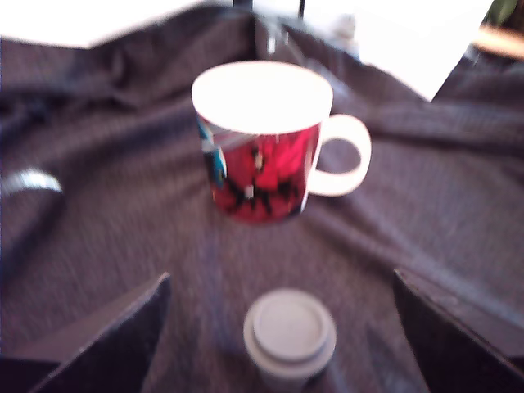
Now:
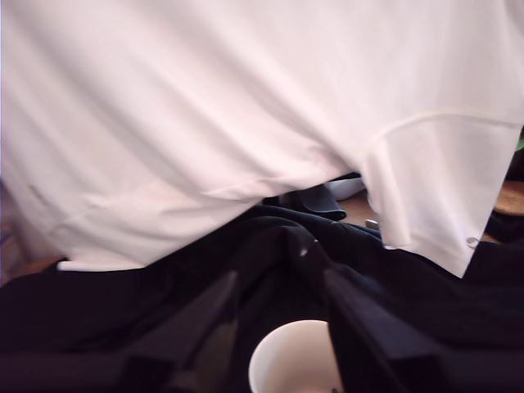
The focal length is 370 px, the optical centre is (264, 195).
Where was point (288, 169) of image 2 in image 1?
out of view
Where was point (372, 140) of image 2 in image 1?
out of view
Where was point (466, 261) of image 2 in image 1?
[447, 66]
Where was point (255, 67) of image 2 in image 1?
out of view
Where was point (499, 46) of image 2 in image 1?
out of view
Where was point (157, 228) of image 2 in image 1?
out of view
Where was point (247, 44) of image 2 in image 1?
out of view
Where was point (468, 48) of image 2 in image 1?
out of view
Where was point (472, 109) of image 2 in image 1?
out of view
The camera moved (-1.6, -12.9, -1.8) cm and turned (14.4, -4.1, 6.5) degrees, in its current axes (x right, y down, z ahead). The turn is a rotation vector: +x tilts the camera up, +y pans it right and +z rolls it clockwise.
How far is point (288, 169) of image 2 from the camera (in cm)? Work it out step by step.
Same point in image 1: out of view, so can't triangulate
Estimated depth ≈ 34.4 cm
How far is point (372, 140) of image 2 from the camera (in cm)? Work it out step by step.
Same point in image 1: out of view, so can't triangulate
Estimated depth ≈ 34.2 cm
